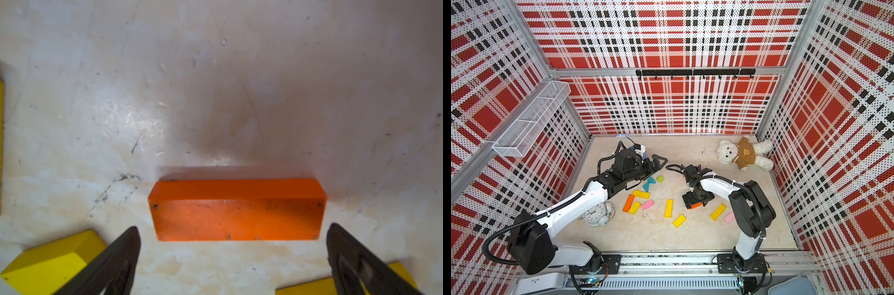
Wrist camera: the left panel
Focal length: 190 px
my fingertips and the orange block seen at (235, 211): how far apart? 1.4cm
